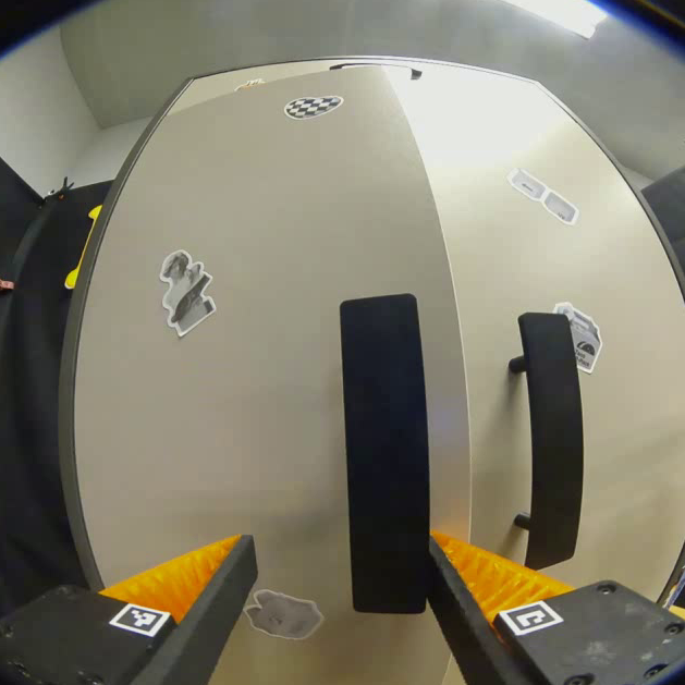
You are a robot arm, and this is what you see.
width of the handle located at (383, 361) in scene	2.8 cm
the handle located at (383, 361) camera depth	12.1 cm
